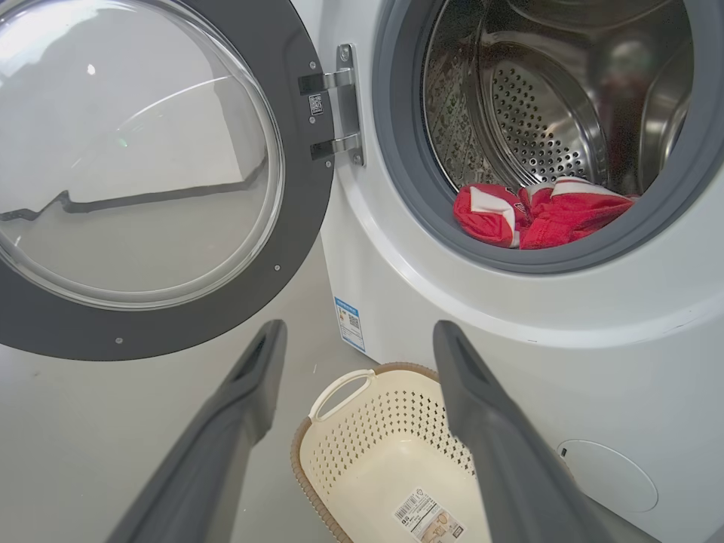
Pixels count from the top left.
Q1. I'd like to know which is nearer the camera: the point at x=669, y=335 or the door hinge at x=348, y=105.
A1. the point at x=669, y=335

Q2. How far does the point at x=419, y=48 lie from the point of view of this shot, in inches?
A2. roughly 16.2 in

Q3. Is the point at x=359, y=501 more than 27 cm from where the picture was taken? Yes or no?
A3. yes

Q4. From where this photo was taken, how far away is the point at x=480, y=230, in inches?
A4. roughly 16.9 in

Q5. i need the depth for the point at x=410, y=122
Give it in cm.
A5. roughly 45.8 cm

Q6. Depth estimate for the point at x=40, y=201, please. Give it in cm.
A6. roughly 30.0 cm

